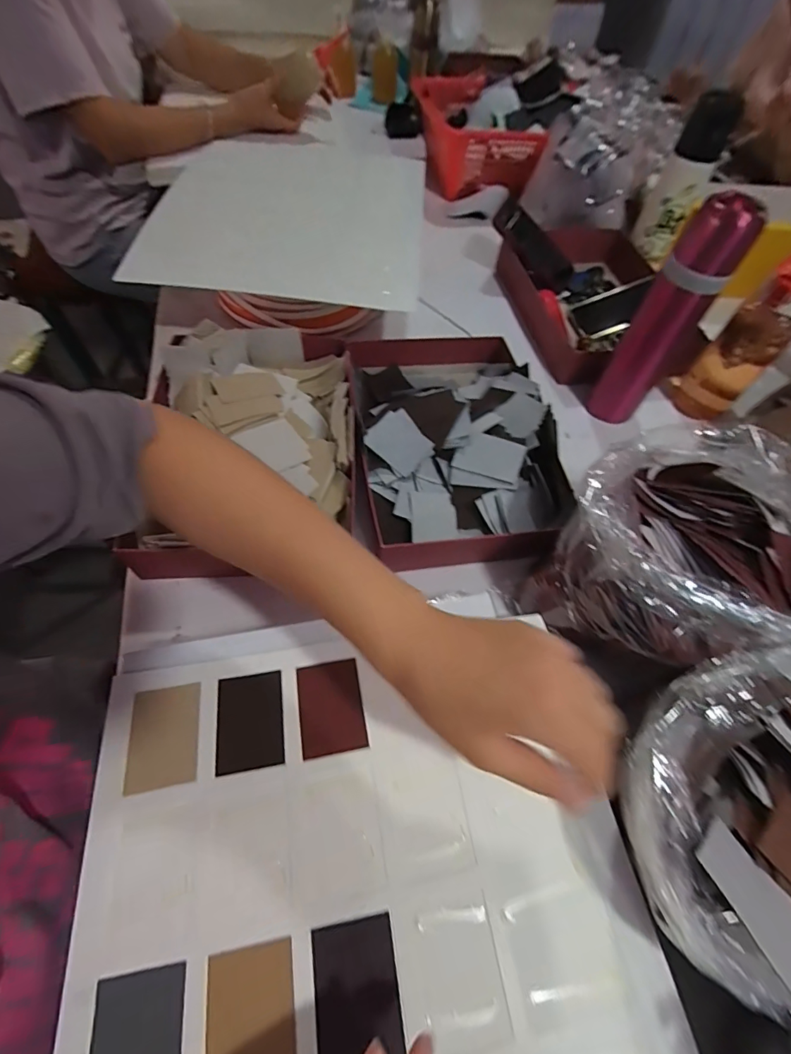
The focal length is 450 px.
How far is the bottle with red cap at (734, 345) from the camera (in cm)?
55.4
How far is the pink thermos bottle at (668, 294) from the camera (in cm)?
50.3
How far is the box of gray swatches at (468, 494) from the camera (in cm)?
51.9
